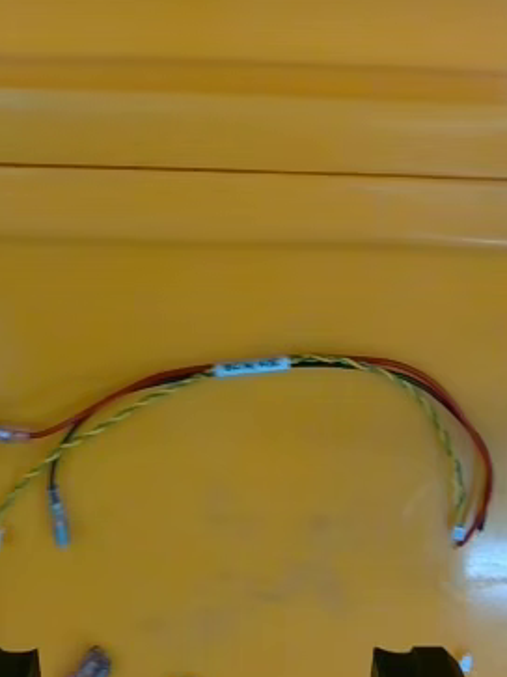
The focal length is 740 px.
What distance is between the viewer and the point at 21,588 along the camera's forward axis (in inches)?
10.34

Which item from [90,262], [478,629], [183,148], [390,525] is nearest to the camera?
[183,148]

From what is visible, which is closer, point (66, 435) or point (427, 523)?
point (66, 435)

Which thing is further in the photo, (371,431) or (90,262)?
(371,431)

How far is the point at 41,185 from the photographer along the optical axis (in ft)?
0.48

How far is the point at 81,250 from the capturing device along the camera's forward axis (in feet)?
0.72

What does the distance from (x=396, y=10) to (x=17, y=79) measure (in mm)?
104

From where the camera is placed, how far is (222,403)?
0.789ft

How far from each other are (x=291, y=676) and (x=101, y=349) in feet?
0.49

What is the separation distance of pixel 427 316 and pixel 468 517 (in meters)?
0.08

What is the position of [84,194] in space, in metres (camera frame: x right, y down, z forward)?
(-0.035, -0.030, 0.149)

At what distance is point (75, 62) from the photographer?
19.8 centimetres

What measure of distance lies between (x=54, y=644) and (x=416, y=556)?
13.7 cm

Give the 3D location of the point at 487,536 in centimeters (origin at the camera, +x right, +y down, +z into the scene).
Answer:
(8.2, 7.0, 26.7)

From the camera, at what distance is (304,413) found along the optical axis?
24.4cm

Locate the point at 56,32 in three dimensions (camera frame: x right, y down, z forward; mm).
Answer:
(-54, -84, 195)

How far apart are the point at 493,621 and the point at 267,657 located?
0.09 meters

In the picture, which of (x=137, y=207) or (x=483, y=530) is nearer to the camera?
(x=137, y=207)

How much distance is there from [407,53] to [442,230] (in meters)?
0.07

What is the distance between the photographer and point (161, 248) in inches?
8.66

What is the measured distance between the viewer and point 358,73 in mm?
205

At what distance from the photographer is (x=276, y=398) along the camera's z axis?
0.24 meters

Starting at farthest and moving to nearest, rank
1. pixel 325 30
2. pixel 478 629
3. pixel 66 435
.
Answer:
pixel 478 629 → pixel 66 435 → pixel 325 30
